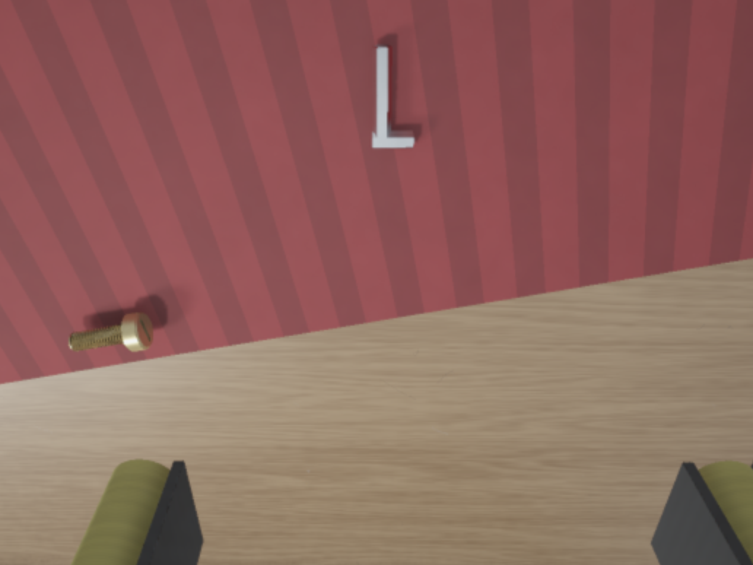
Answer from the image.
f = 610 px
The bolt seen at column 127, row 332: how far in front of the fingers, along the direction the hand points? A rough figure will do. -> around 22 centimetres
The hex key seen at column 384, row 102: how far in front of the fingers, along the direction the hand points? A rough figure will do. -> around 23 centimetres
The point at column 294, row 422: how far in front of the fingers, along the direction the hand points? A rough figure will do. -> around 24 centimetres
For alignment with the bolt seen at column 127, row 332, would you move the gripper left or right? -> left
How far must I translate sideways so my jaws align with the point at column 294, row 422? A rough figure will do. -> left by 6 centimetres
